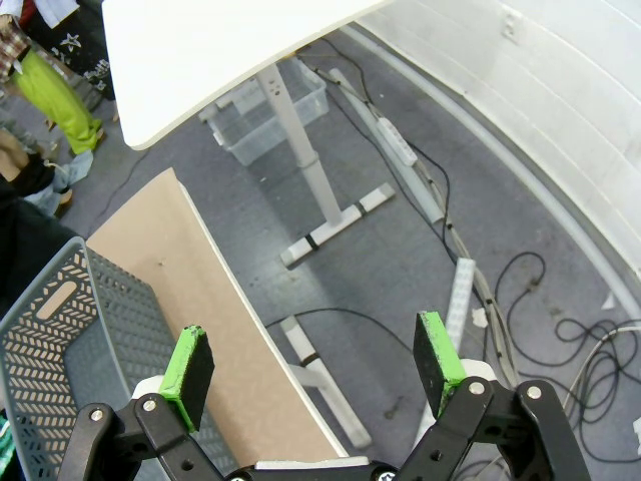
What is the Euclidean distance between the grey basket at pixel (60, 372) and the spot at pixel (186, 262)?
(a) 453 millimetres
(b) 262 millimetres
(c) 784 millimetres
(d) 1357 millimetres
b
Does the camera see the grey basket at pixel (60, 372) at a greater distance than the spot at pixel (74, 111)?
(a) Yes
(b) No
b
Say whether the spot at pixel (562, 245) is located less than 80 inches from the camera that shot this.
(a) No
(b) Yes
b
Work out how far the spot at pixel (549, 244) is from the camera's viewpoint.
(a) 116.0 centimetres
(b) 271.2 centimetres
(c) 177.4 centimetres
a
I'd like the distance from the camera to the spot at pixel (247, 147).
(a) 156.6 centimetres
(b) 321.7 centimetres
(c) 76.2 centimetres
a
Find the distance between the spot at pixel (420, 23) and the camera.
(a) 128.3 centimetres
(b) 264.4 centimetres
a
